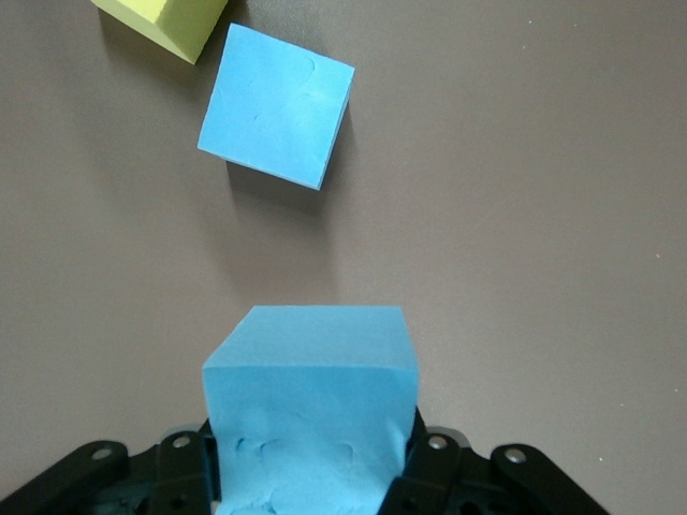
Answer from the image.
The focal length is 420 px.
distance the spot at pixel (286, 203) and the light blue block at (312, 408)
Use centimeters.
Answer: 16.7cm
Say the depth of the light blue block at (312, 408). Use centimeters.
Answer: 11.6cm
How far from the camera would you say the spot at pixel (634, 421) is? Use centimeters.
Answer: 29.6cm
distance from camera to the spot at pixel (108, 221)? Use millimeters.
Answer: 256mm
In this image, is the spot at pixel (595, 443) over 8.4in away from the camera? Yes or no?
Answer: yes
